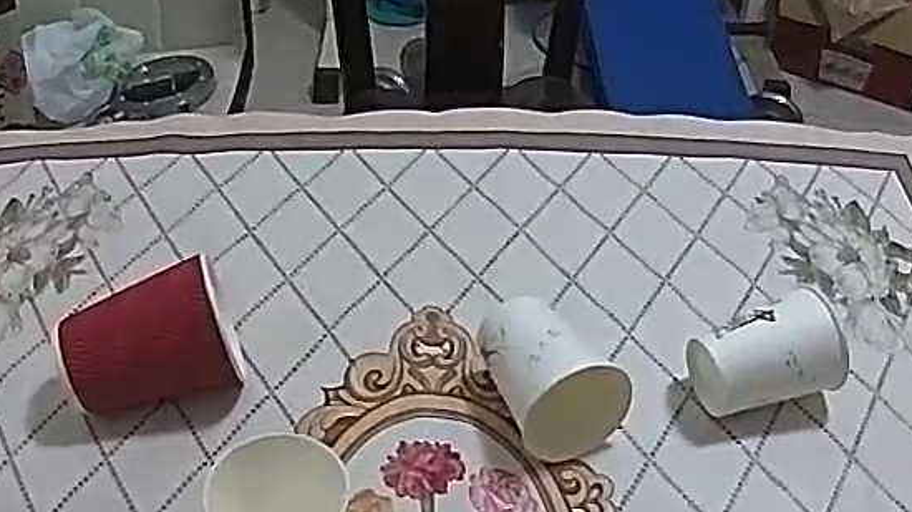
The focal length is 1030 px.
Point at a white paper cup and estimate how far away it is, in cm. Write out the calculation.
Location: (778, 353)
Edge pixels: (688, 370), (844, 332)
Span in pixels = √((844 - 688)² + (370 - 332)²) = 161 px
Physical span ≈ 10.4 cm
Depth = focal length × physical span / span in pixels = 1030 × 10.4 / 161 = 66.5 cm
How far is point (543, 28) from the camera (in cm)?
223.1
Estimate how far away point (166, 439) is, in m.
0.624
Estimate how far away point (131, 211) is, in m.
0.767
